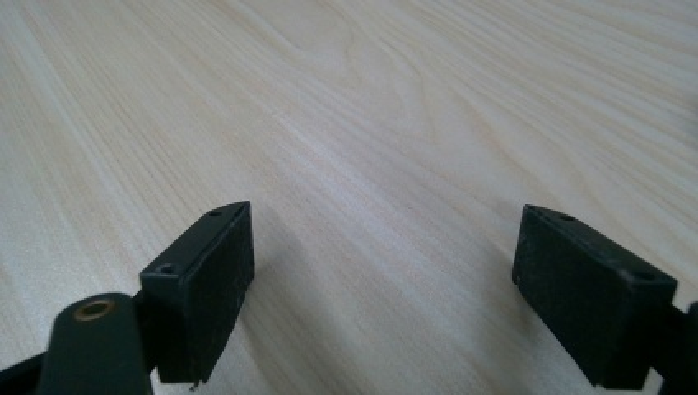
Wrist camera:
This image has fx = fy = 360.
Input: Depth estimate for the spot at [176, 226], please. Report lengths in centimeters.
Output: 11 centimeters.
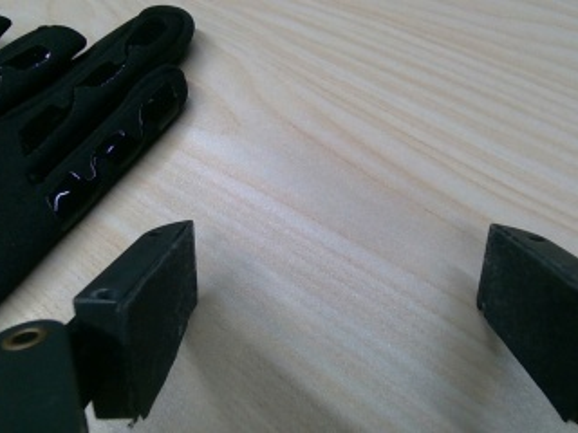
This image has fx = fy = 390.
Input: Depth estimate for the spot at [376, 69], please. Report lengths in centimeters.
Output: 15 centimeters.
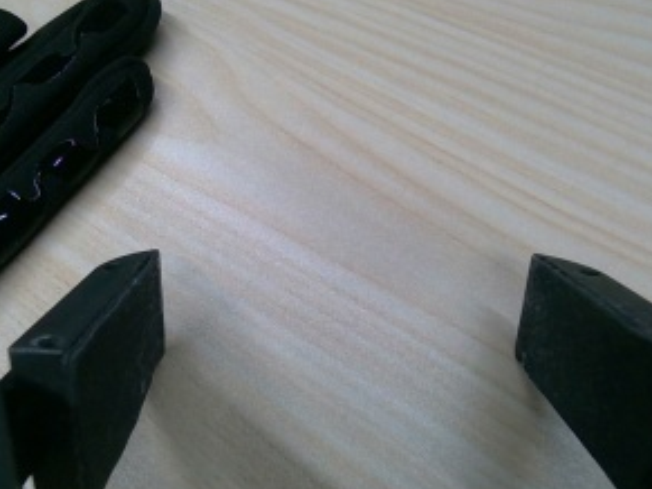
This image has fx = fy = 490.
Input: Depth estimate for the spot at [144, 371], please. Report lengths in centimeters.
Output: 8 centimeters.
